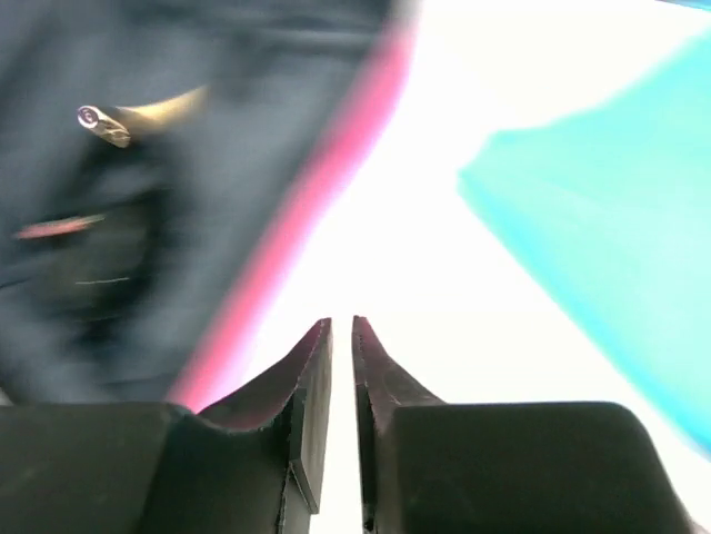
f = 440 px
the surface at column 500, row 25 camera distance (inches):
15.5
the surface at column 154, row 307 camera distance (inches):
14.8
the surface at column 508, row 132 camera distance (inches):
14.1
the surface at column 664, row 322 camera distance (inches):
11.2
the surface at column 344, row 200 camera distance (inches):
15.1
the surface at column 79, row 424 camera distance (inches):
1.3
